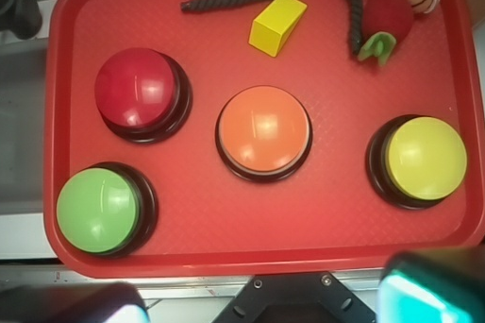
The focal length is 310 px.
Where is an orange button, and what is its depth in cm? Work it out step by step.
Pixel: (263, 130)
Edges: (263, 86), (263, 180)
Size in pixels = 180 - 86 = 94 px
True size ≈ 7.9 cm
Distance from the camera = focal length * true size / size in pixels = 310 * 7.9 / 94 = 26.1 cm
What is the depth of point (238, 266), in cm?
26.9
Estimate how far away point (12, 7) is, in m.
0.26
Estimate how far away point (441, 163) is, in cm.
25.4
